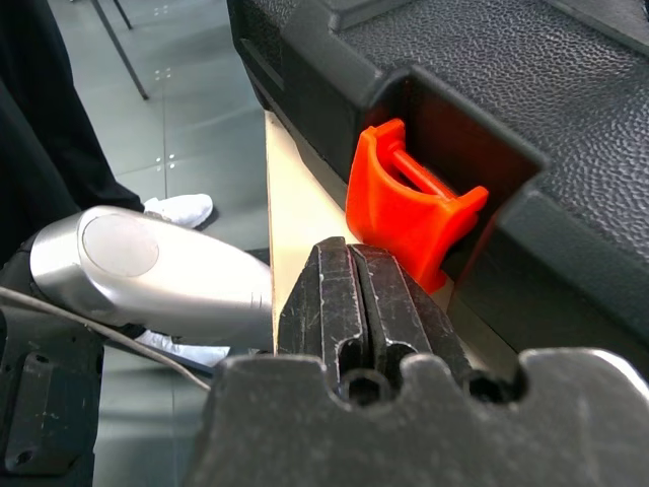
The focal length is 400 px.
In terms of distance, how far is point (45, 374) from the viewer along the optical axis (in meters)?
0.218

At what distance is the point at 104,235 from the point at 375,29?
0.830 ft

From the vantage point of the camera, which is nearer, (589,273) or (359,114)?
(589,273)

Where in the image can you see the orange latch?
(406, 208)

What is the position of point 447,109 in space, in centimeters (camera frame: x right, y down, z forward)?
(2.6, -2.8, 8.3)

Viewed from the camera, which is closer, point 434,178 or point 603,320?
point 603,320

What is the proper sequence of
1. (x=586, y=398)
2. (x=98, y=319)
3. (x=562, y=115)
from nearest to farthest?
1. (x=586, y=398)
2. (x=562, y=115)
3. (x=98, y=319)

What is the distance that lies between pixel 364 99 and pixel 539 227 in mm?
44

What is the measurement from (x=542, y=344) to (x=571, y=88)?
0.169ft

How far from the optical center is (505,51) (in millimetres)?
86

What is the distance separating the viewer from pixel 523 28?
8.9 centimetres

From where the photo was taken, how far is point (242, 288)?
0.339 meters

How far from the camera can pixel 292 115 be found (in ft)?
0.415

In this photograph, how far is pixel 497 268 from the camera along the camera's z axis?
3.16 inches

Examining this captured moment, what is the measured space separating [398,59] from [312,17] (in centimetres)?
2.8

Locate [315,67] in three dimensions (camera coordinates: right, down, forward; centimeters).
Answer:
(-0.1, -4.3, 9.9)

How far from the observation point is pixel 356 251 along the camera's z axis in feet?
0.281

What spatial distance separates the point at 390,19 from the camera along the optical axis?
0.099m
